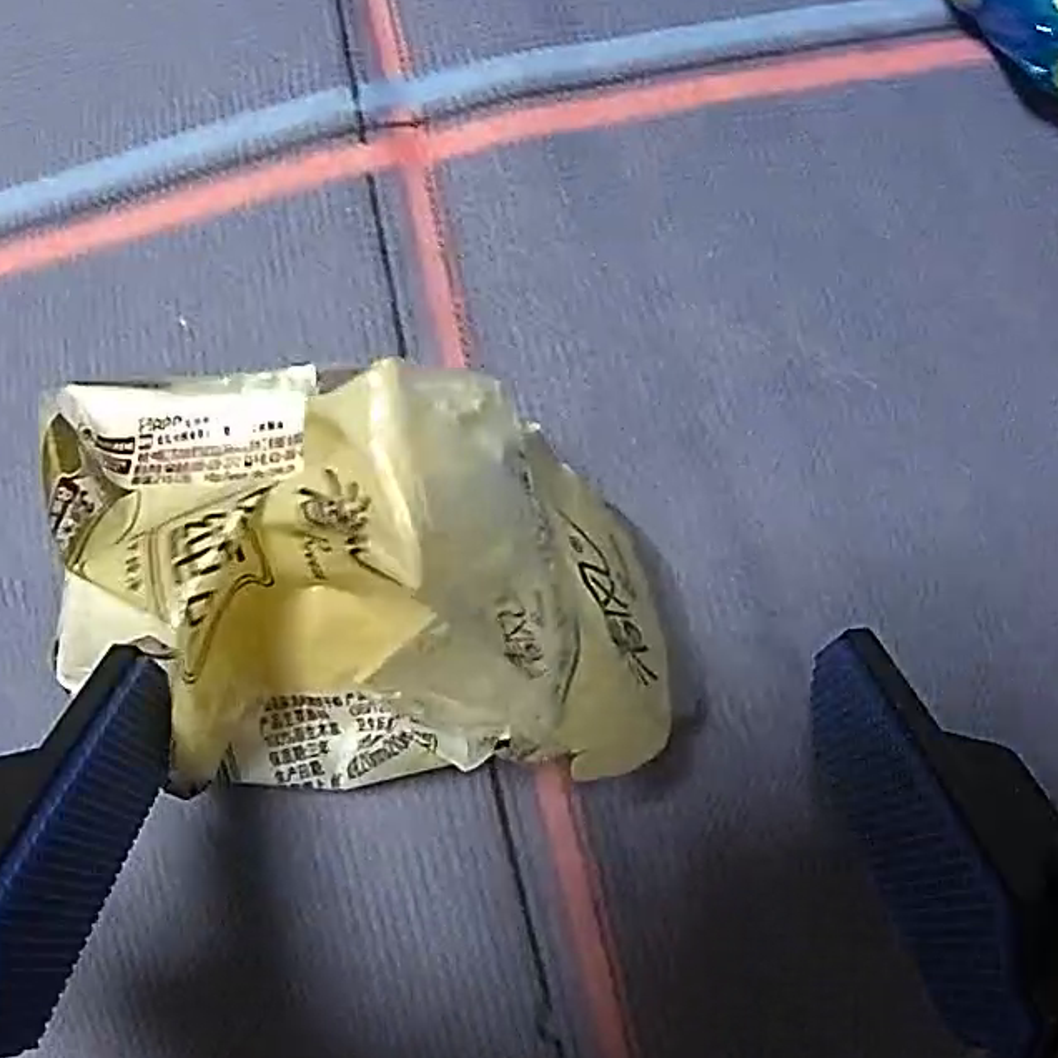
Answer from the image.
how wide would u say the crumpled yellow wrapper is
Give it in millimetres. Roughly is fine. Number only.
72

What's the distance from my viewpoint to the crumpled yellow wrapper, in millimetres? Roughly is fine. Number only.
107

